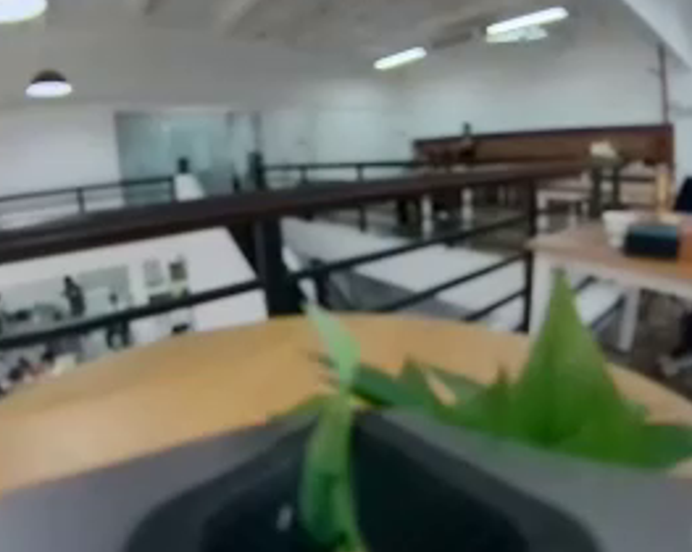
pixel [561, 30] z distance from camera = 4.9 meters
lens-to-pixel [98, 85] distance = 4.9 meters
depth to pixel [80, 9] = 4.2 meters
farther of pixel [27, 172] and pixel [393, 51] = pixel [393, 51]
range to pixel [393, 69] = 7.4 meters
